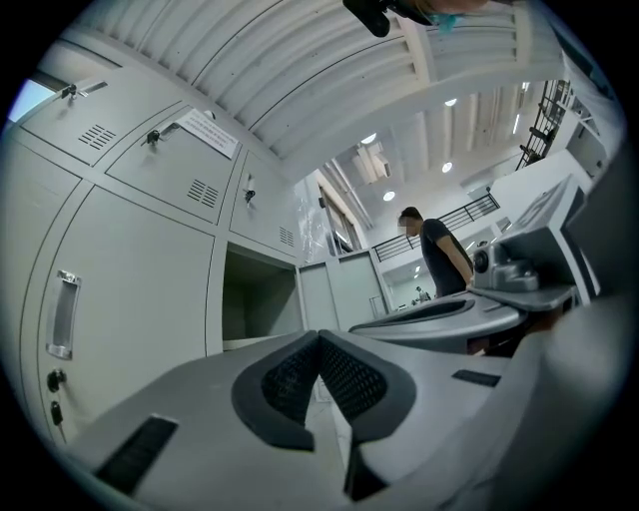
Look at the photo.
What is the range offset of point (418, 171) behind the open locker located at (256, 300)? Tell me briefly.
Looks like 3.92 m.
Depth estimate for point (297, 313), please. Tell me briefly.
0.50 m, roughly.
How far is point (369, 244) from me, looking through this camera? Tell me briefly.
Its depth is about 6.00 m.
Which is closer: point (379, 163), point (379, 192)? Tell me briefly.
The nearer one is point (379, 163).
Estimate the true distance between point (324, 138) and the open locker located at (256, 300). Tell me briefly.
About 1.48 m apart.
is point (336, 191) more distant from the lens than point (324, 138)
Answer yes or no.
Yes
